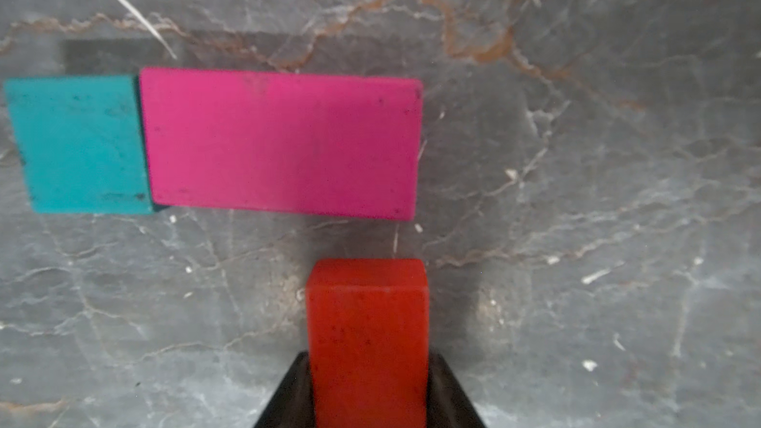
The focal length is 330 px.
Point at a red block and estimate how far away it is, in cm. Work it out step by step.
Position in the image: (366, 296)
Endpoints: (311, 365), (427, 365)
Apparent span = 427 - 311 = 116 px
Real span: about 2.8 cm
Distance from the camera = focal length * real span / apparent span = 330 * 2.8 / 116 = 8.0 cm
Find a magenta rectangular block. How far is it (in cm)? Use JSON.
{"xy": [291, 143], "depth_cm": 7.0}
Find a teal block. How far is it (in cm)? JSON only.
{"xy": [76, 117], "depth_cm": 7.2}
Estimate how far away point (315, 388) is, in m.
0.08
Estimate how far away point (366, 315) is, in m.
0.08
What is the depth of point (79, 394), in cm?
10.6
